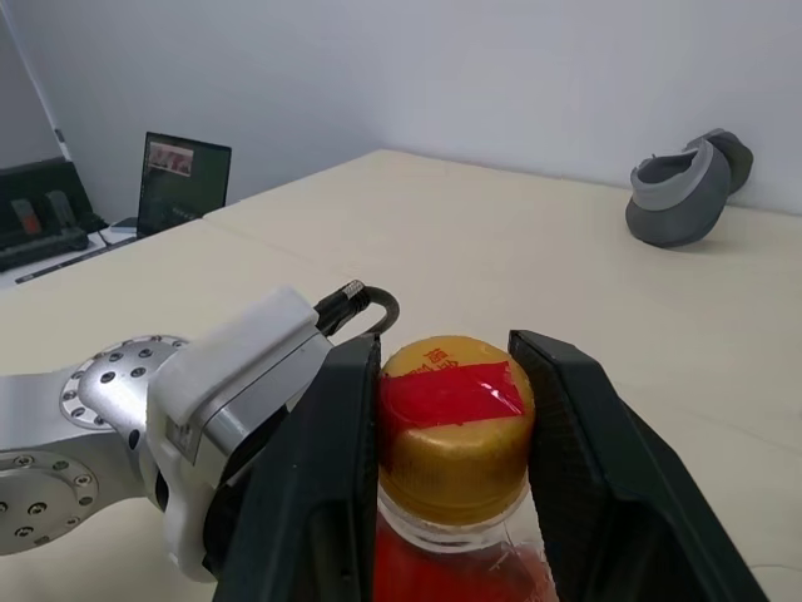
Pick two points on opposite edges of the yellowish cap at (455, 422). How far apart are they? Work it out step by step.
True size ≈ 3.1 cm
Endpoints: (446, 523), (464, 337)
Size in pixels = √((464 − 446)² + (523 − 337)²) = 187 px
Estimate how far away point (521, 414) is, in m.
0.077
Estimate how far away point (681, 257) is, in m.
0.448
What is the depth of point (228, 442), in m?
0.122
